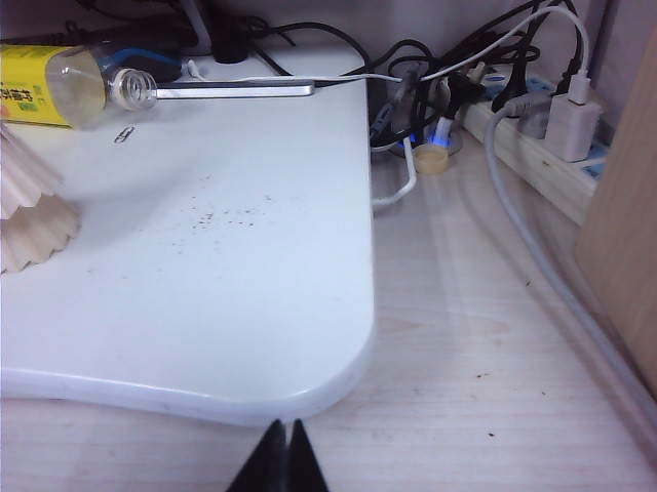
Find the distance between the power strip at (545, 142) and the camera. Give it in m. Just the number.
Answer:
0.370
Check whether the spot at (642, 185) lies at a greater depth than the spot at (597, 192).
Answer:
nope
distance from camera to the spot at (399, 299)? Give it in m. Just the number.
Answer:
0.298
